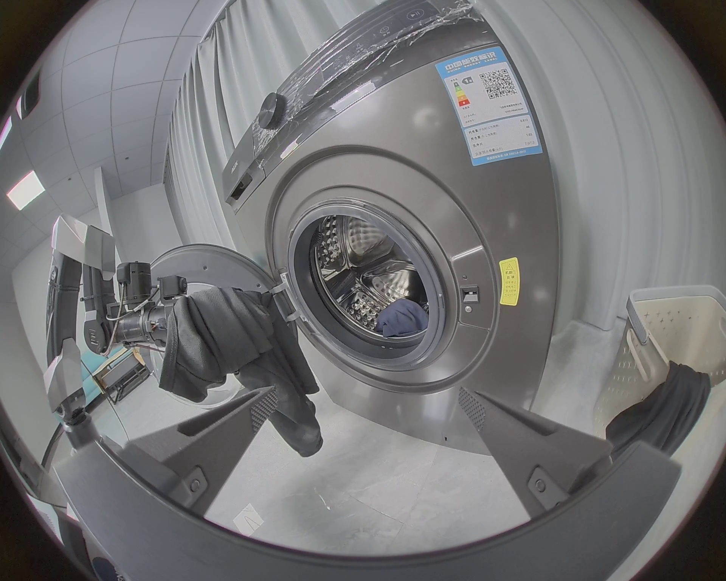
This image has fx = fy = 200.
Q1. Which is closer to the camera if you compare the spot at pixel (244, 198) and the drum at (363, 280)? If it isn't there, say "null".
A1. The spot at pixel (244, 198).

Q2. Depth reading at the spot at pixel (522, 312)?
A2. Approximately 180 mm.

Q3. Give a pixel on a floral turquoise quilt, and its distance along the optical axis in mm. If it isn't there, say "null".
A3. null

